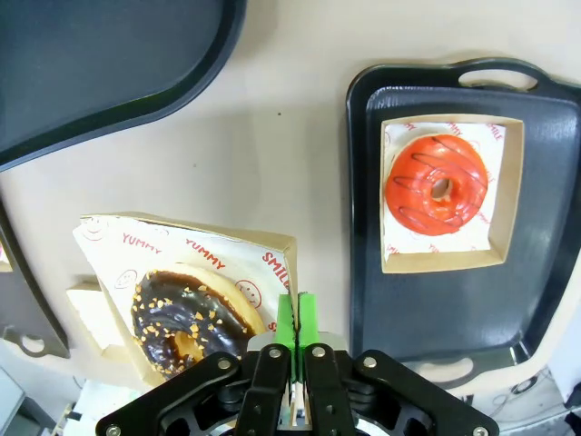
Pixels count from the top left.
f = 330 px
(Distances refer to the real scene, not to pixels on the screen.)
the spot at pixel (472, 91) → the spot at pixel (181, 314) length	0.288 m.
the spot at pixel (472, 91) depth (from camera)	0.248 m.
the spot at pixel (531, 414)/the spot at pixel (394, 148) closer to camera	The spot at pixel (394, 148).
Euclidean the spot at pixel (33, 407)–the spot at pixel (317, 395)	5.095 m.
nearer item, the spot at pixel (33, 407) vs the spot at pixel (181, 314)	The spot at pixel (181, 314).
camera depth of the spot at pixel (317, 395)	0.085 m.
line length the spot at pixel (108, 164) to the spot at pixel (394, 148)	0.290 m.
